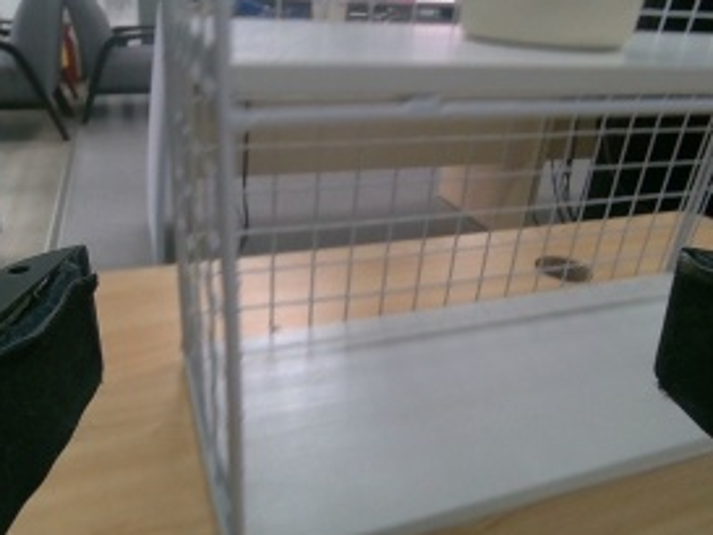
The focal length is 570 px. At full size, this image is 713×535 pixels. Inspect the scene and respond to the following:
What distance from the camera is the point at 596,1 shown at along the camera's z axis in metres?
0.213

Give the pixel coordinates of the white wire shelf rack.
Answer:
(445, 335)

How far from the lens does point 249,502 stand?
252 millimetres

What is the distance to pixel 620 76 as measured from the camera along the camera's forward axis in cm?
19.0

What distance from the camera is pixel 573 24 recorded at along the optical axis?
0.715 ft

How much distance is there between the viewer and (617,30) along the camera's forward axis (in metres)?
0.223

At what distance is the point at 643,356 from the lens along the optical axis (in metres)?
0.379

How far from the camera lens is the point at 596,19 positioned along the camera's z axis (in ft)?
0.712
